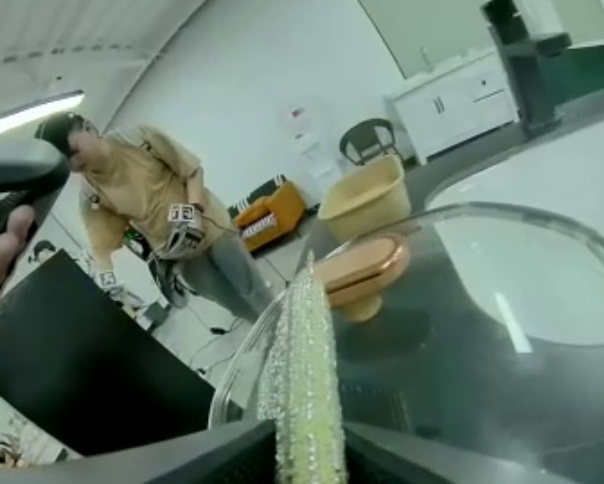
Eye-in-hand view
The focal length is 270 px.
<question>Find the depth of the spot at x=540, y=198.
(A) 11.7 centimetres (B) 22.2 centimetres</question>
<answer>(B)</answer>
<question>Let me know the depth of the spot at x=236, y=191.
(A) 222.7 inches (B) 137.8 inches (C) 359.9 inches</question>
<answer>(B)</answer>
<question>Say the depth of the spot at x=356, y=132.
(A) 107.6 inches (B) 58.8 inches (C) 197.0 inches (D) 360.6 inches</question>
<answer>(A)</answer>
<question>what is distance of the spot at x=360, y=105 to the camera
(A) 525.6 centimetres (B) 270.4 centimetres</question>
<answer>(B)</answer>
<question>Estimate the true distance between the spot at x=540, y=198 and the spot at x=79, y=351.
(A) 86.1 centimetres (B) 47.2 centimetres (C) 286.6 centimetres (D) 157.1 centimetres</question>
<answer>(A)</answer>
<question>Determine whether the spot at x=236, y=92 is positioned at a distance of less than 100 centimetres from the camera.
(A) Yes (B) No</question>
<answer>(B)</answer>
